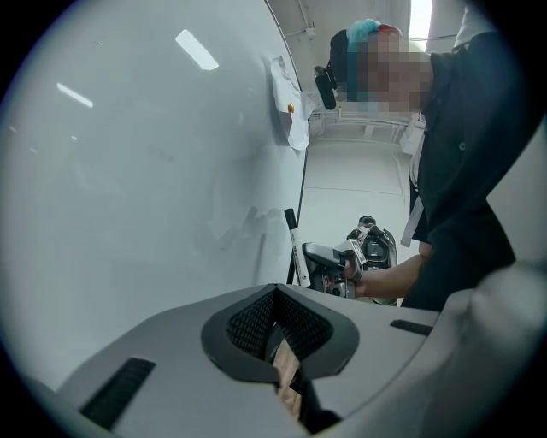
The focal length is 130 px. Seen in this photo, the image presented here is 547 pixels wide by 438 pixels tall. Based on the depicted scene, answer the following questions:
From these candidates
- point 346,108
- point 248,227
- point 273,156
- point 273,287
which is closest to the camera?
point 273,287

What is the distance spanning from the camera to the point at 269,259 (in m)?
0.282

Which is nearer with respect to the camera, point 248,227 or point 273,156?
point 248,227

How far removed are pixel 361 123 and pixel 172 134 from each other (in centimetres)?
259.2

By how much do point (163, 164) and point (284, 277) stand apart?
16.48 inches

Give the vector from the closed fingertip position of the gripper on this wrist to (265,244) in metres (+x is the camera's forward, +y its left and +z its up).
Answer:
(0.148, 0.027, 0.002)

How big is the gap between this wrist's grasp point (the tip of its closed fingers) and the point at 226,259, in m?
0.085

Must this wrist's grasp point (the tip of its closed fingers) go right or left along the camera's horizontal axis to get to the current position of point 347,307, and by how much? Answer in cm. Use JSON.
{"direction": "right", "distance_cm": 3.5}

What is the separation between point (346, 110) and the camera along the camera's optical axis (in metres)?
1.458

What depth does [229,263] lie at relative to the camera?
162 millimetres

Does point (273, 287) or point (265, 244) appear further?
point (265, 244)

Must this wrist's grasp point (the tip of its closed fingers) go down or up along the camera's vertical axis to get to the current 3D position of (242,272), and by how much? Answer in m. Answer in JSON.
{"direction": "down", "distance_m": 0.031}

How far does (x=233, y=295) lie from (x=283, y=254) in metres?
0.301

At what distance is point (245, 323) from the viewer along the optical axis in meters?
0.063

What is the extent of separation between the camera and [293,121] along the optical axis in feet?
1.083

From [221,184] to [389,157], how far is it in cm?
273.5

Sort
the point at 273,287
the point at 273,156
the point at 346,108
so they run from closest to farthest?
the point at 273,287 → the point at 273,156 → the point at 346,108

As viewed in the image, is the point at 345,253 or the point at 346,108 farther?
the point at 346,108

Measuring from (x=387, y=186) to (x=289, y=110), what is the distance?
7.123ft

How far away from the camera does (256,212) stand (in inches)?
8.50

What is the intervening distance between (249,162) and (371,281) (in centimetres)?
38.1

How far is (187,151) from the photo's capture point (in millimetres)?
94

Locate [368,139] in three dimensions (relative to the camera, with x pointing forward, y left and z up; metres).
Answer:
(1.809, -1.706, 1.449)

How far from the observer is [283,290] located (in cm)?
9.1

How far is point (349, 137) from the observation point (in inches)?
75.36

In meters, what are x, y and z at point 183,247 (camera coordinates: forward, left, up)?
(0.102, 0.083, -0.026)

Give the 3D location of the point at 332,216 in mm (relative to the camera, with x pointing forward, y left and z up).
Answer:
(1803, -858, 30)
